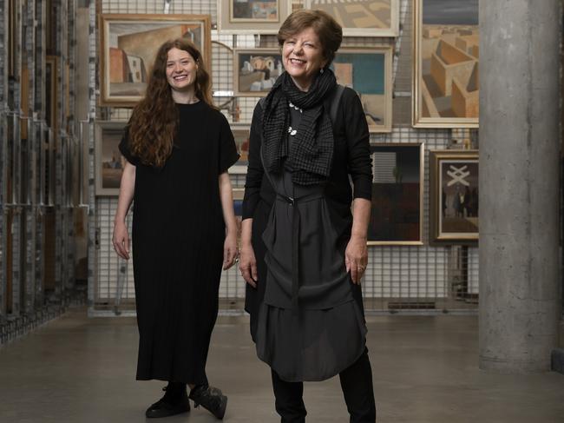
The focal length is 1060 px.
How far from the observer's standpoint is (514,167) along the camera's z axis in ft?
20.6

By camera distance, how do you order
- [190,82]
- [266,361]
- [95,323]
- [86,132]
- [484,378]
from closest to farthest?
[266,361]
[190,82]
[484,378]
[95,323]
[86,132]

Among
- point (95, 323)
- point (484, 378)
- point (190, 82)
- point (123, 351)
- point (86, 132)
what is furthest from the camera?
point (86, 132)

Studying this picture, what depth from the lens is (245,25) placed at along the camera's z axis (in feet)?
31.9

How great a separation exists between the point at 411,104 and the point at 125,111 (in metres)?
2.69

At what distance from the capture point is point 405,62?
997 centimetres

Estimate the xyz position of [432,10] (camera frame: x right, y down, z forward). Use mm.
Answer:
(1397, -1860, 9812)

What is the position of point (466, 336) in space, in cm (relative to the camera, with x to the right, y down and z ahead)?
(142, 96, 814)

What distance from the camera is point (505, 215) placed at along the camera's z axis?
20.6 ft

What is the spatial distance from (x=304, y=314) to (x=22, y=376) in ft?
10.2

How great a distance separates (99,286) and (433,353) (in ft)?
12.4

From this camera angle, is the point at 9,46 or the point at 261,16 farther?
the point at 261,16

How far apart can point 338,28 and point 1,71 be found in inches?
180

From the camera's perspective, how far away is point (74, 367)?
6.48 metres

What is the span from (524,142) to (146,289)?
8.50 feet

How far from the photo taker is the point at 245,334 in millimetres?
8250

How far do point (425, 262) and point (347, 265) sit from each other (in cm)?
642

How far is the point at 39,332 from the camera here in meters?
8.37

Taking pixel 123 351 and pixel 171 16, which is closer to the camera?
pixel 123 351

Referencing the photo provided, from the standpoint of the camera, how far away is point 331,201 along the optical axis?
3.59 meters

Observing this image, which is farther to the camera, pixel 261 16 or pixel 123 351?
pixel 261 16

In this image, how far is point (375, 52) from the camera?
978 cm

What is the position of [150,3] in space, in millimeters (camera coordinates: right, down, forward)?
(-1231, -1942, 9906)
